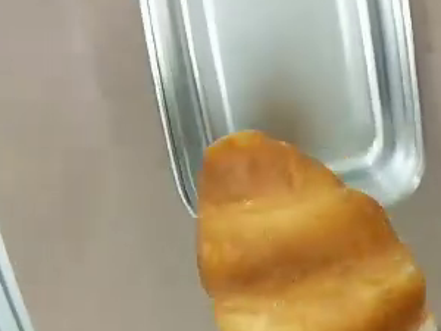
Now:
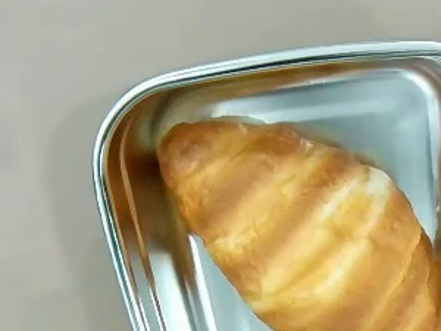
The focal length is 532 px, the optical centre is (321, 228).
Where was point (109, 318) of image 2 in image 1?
[122, 96]
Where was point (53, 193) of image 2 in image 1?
[91, 1]
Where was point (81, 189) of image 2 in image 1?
out of view
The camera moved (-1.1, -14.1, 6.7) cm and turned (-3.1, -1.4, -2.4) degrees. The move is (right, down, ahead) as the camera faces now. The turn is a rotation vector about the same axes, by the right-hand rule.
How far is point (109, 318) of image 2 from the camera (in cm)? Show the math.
In image 1: (122, 96)
Lens distortion: too large to triangulate
Depth ≈ 22.8 cm
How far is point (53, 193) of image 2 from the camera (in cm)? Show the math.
In image 1: (91, 1)
Lens distortion: too large to triangulate
Depth ≈ 20.5 cm
